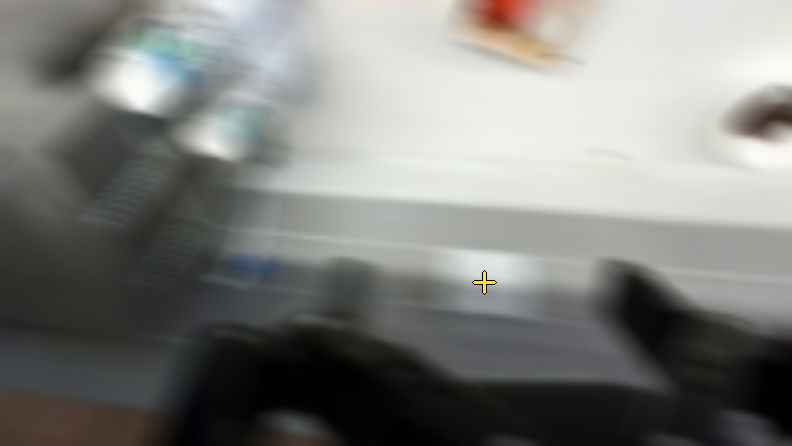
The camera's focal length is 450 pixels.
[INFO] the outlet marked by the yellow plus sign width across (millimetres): 130
